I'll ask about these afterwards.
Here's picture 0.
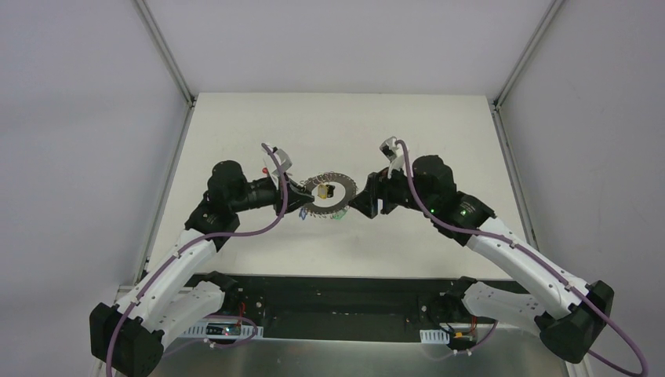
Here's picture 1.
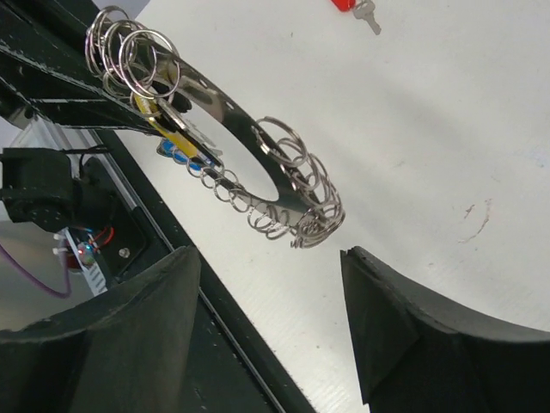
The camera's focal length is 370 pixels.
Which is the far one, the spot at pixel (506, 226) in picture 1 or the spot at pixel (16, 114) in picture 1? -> the spot at pixel (506, 226) in picture 1
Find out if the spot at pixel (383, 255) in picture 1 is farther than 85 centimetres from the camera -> nope
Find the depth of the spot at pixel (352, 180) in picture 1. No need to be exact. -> 39 centimetres
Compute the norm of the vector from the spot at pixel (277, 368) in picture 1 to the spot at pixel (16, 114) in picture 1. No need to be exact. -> 31 centimetres
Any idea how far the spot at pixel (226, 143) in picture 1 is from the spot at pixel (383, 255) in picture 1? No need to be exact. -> 24 centimetres
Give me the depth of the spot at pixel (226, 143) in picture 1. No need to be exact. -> 48 centimetres
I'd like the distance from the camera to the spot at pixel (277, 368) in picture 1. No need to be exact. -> 38 centimetres
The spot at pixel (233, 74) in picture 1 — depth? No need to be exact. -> 50 centimetres
